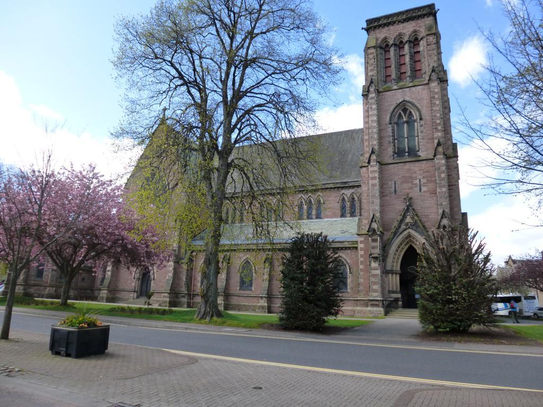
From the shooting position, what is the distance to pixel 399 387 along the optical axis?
6.75 meters

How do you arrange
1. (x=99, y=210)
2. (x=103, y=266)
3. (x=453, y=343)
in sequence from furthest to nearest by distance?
1. (x=103, y=266)
2. (x=99, y=210)
3. (x=453, y=343)

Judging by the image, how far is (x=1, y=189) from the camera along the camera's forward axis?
68.5 ft

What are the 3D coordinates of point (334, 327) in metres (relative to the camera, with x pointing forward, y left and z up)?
(17.94, -3.06, -6.02)

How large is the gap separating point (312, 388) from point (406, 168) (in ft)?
75.9

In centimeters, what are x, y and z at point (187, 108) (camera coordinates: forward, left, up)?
(1750, 399, 452)

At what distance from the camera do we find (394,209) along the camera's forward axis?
87.6 ft

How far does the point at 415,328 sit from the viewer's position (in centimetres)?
1827

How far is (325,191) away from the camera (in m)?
33.1

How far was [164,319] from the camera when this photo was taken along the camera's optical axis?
19.6 metres

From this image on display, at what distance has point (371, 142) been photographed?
2817 cm

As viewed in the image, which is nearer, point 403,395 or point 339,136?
point 403,395

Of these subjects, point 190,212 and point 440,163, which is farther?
point 440,163

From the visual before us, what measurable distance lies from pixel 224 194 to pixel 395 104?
1686 cm

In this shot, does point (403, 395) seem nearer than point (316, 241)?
Yes

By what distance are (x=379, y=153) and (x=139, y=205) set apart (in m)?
18.5

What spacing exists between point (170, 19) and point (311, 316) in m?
15.9

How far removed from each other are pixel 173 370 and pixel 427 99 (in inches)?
1053

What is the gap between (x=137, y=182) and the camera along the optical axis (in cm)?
1703

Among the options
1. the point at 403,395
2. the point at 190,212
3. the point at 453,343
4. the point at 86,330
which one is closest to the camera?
the point at 403,395

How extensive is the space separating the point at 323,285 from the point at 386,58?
22107mm

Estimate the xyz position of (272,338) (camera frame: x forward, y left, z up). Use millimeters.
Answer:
(13953, -50, -5127)

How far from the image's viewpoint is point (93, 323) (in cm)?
911
